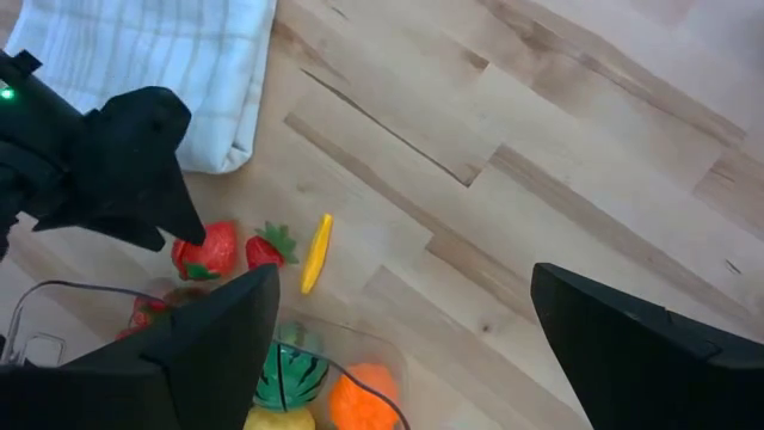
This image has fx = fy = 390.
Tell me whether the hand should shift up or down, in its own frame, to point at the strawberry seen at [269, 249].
The gripper should go down.
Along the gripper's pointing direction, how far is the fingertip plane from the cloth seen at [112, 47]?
It's 25.6 cm.
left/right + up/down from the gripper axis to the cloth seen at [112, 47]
Move the gripper 23.7 cm to the left and 7.3 cm up.
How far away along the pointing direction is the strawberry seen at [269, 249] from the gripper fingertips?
17.6 cm or so.
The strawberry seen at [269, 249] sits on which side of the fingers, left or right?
From what I can see, left.
